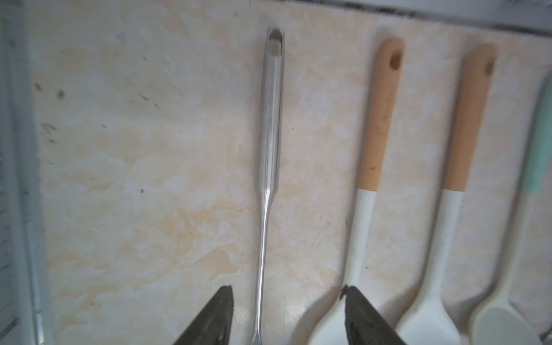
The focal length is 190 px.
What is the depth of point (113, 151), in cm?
16.9
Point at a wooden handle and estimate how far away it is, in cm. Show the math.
Position in the image: (392, 48)
Endpoints: (368, 111), (391, 115)
Apparent size = sqrt((391 - 368)**2 + (115 - 111)**2) = 23 px
Real size ~ 2.0 cm
Depth = focal length * real size / apparent size = 190 * 2.0 / 23 = 16.5 cm
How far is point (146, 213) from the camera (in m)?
0.177
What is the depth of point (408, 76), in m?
0.180
